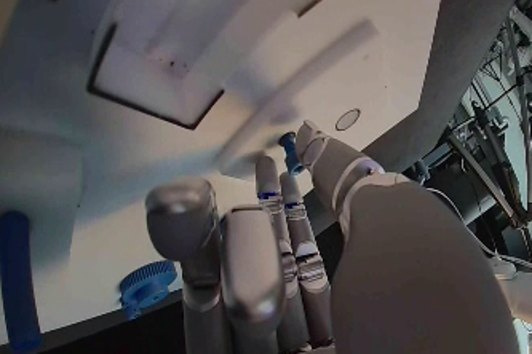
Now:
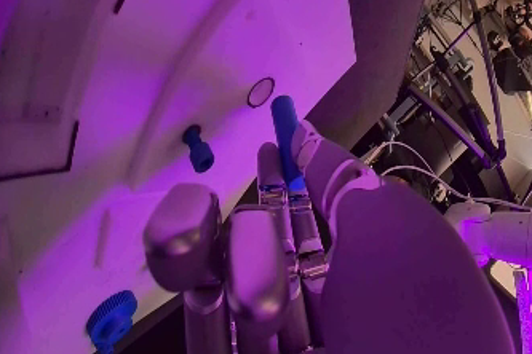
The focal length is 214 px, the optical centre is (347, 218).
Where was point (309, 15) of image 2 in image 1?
[399, 65]
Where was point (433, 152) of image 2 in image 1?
[462, 201]
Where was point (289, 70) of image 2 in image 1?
[371, 107]
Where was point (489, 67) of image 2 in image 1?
[526, 129]
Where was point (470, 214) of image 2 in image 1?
[496, 270]
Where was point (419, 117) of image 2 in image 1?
[450, 165]
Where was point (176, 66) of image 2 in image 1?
[299, 77]
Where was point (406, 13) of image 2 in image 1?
[465, 73]
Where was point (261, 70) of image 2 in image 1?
[354, 103]
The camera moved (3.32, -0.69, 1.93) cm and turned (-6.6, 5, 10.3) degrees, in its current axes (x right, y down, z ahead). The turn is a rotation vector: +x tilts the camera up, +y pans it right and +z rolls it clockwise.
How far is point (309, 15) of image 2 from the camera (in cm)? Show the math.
Match in image 1: (399, 65)
Lens distortion: too large to triangulate
Estimated depth ~ 11.3 cm
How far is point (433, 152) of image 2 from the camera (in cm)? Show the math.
Match in image 1: (462, 201)
Lens distortion: too large to triangulate
Estimated depth ~ 137.6 cm
